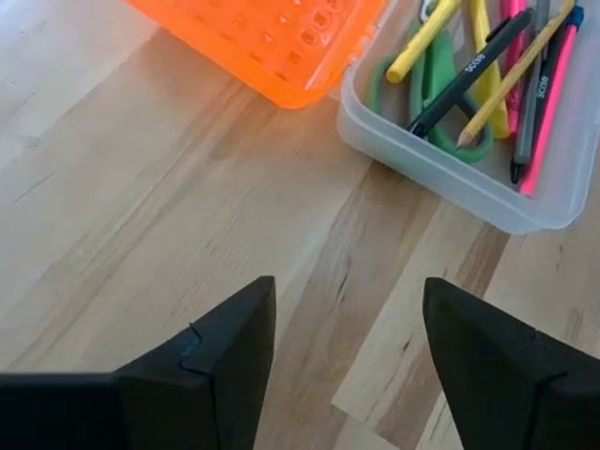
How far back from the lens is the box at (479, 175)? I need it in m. Roughly 0.182m.
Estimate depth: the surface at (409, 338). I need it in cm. Roughly 19.2cm from the viewpoint.
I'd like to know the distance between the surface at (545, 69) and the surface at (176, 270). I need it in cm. approx 25.5cm
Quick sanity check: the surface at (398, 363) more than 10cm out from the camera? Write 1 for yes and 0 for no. 1
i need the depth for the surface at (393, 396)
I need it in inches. About 7.1in.
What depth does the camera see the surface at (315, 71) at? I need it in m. The surface at (315, 71) sits about 0.223m away.
